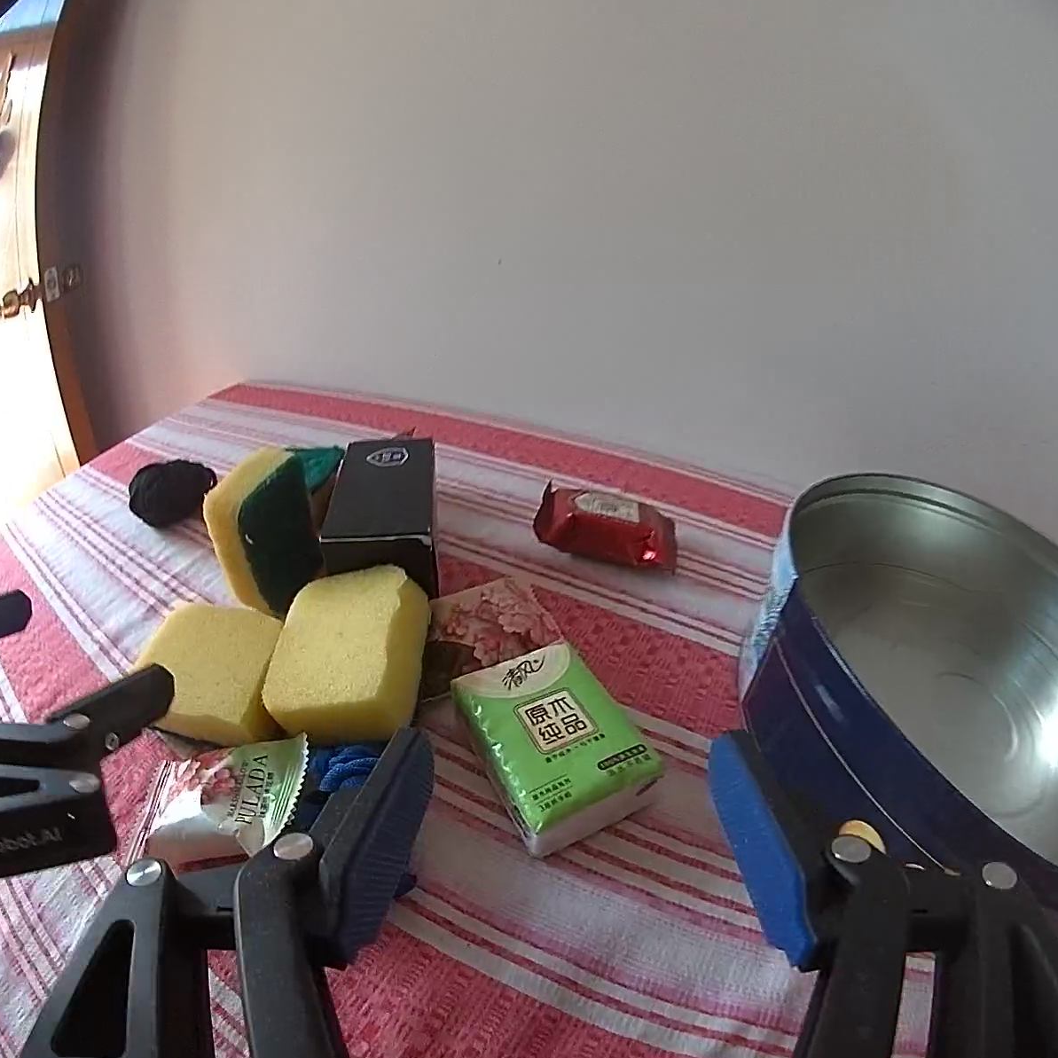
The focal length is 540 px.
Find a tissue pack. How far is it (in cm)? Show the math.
Pixel: (559, 754)
Edge pixels: (489, 774), (621, 707)
Span in pixels = √((621 - 489)² + (774 - 707)²) = 148 px
Real span ≈ 4.7 cm
Distance = focal length × real span / span in pixels = 540 × 4.7 / 148 = 17.1 cm
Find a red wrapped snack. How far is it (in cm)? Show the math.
Pixel: (607, 525)
Edge pixels: (534, 513), (676, 539)
Span in pixels = √((676 - 534)² + (539 - 513)²) = 144 px
Real span ≈ 7.3 cm
Distance = focal length × real span / span in pixels = 540 × 7.3 / 144 = 27.4 cm
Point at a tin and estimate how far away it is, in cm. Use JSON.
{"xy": [998, 696], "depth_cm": 21.7}
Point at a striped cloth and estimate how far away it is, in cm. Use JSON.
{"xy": [563, 1007], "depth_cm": 11.4}
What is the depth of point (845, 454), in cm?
34.9
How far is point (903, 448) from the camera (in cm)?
33.0
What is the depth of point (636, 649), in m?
0.223
